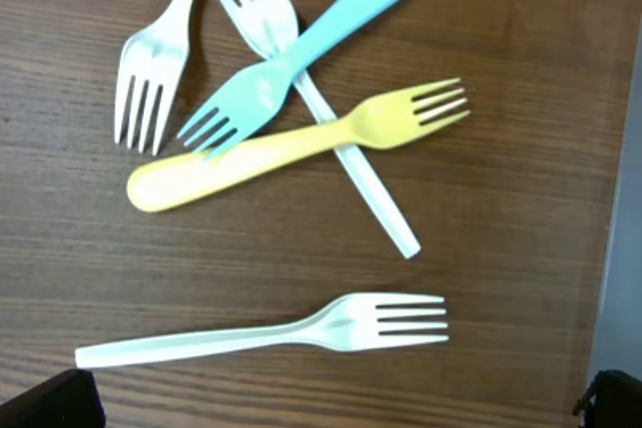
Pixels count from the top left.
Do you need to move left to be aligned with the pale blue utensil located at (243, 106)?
yes
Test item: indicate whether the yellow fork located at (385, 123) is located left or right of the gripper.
right
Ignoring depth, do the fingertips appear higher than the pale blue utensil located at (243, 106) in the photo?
no
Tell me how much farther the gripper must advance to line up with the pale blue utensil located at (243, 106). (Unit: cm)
15.7 cm
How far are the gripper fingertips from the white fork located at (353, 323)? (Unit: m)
0.147 m
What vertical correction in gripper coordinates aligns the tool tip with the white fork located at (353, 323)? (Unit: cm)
down by 8.0 cm
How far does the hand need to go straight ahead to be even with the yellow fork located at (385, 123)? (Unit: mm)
164 mm
